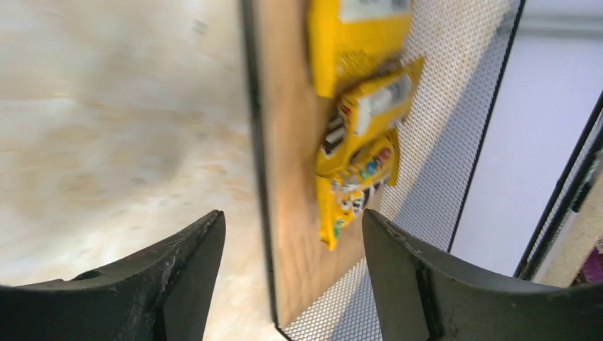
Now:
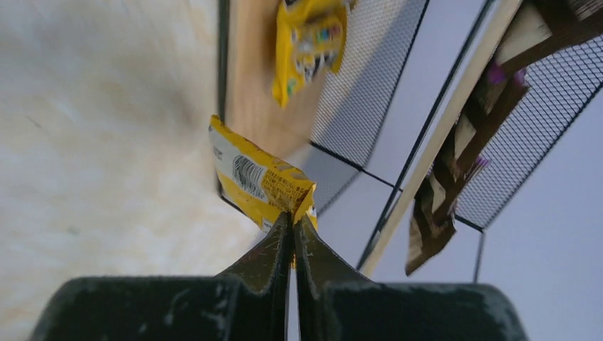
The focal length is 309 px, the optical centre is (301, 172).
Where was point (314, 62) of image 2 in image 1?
[363, 194]
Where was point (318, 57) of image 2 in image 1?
[366, 189]
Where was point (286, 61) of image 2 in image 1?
[330, 208]
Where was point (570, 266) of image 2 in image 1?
out of view
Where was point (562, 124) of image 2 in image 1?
out of view
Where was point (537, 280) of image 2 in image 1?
out of view
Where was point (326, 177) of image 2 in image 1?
hidden
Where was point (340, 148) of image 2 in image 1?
hidden
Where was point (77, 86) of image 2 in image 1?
hidden
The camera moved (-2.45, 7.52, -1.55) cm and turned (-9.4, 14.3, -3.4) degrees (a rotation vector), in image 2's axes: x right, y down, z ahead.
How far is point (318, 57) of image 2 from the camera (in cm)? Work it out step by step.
In image 1: (366, 189)
Lens distortion: small
Without the rotation = (366, 189) rotated by (9.4, -14.3, 3.4) degrees = (288, 140)
Parallax in y = 140 − 57 = 83 px
Pixels from centre = 140 − 172 = -32 px
Depth = (focal length × move down − pixels from centre × move ahead) / parallax = (309 × 7.52 − (-32) × (-1.55)) / 83 = (2323.68 − 49.6) / 83 = 2274.08 / 83 = 27.4 cm
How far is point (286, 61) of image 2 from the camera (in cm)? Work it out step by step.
In image 1: (330, 208)
Lens distortion: small
Without the rotation = (330, 208) rotated by (9.4, -14.3, 3.4) degrees = (252, 156)
Parallax in y = 156 − 61 = 95 px
Pixels from centre = 156 − 172 = -16 px
Depth = (focal length × move down − pixels from centre × move ahead) / parallax = (309 × 7.52 − (-16) × (-1.55)) / 95 = (2323.68 − 24.8) / 95 = 2298.88 / 95 = 24.2 cm
